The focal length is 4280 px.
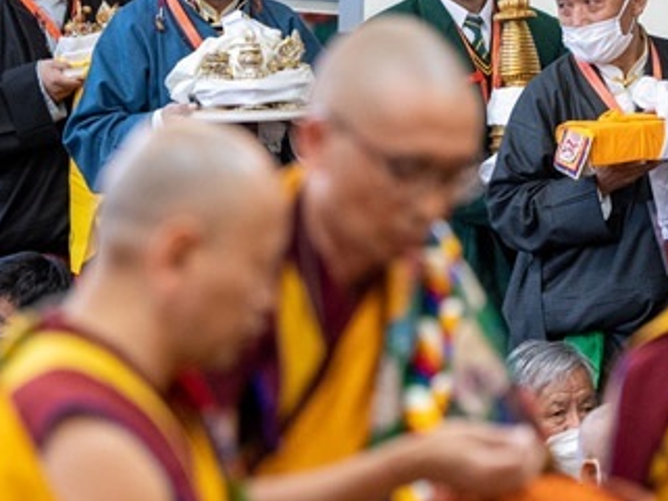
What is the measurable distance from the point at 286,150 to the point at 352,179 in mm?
6264

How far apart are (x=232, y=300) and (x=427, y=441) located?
0.51 m

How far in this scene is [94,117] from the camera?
39.9 feet

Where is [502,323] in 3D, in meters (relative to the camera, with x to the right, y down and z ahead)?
(0.49, 0.21, 12.40)

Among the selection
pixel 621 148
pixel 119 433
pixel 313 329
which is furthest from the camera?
pixel 621 148

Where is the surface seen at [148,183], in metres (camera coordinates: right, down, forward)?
(-0.22, -0.08, 5.09)

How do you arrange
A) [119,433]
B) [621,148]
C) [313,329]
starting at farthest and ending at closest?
[621,148], [313,329], [119,433]

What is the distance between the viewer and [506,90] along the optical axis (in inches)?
481

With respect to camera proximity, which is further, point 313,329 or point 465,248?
point 465,248

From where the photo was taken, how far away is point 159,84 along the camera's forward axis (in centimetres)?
1215

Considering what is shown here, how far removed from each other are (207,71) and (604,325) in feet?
4.22

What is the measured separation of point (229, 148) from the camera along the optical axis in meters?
5.17

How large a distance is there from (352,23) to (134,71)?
258 cm

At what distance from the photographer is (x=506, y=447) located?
555 centimetres

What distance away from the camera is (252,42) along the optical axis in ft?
38.4

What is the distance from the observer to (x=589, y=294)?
11.6 metres

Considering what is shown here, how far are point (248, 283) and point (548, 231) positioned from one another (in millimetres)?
6488

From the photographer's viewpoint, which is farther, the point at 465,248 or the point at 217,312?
the point at 465,248

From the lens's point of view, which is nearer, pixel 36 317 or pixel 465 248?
pixel 36 317

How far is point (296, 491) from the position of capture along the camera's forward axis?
18.2 feet

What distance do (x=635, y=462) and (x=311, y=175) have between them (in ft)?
2.25

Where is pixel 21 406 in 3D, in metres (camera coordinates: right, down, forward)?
(-0.36, 0.18, 4.97)

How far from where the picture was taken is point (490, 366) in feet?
19.8
